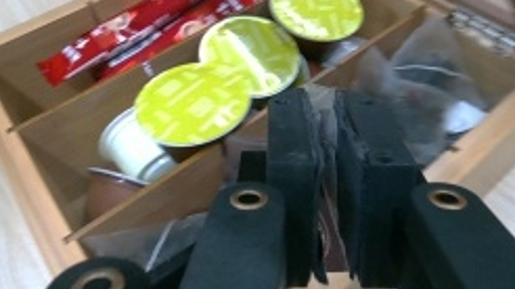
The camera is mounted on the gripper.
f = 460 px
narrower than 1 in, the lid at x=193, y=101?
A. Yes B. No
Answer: B. No
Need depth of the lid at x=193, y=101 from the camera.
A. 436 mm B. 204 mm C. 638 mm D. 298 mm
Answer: B. 204 mm
